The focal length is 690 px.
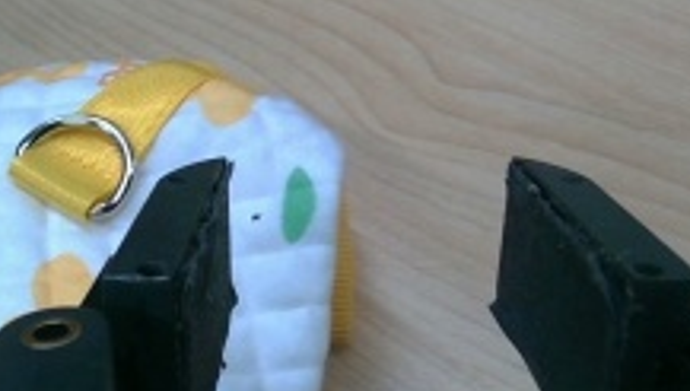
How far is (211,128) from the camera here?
13.9 centimetres

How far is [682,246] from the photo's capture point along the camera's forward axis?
17.6 centimetres

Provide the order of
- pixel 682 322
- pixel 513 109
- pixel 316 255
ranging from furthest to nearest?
1. pixel 513 109
2. pixel 316 255
3. pixel 682 322

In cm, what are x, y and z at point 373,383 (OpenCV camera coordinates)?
(0.7, 4.4, 16.5)

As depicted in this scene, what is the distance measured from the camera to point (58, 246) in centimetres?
12.6

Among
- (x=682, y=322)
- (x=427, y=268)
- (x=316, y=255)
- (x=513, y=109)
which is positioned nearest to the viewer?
(x=682, y=322)

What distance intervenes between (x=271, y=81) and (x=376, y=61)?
1.39 inches

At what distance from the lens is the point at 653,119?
19.9cm

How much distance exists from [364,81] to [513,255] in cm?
13.2

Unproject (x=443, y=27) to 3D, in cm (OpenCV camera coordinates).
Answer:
(3.3, -5.7, 23.2)

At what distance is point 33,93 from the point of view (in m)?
0.149

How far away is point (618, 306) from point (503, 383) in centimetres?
9.4

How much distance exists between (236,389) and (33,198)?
0.054 m

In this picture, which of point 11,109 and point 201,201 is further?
point 11,109

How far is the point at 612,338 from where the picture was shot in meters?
0.074

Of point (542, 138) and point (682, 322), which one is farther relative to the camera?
point (542, 138)

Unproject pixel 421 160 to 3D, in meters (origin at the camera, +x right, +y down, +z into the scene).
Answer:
(0.022, -0.010, 0.201)

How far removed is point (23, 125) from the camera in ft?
0.464

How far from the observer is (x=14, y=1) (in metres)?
0.275

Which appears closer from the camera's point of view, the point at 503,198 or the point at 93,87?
the point at 93,87

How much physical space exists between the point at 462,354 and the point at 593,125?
79 millimetres

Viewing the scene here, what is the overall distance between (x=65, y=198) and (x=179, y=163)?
23 millimetres

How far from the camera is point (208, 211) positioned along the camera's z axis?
0.085 meters
